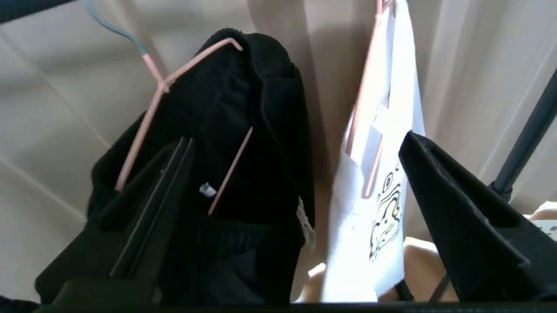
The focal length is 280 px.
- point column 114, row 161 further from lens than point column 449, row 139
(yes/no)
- no
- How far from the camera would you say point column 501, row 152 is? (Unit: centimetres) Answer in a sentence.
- Relative to the camera, point column 501, row 152 sits at a depth of 53.7 cm.
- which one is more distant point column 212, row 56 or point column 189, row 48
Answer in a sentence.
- Of the pair point column 212, row 56 and point column 189, row 48, the one farther out is point column 189, row 48.
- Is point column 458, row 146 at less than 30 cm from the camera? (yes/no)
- no
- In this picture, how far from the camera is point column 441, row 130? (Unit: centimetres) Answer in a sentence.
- The distance between the lens and point column 441, row 130 is 49.5 cm.
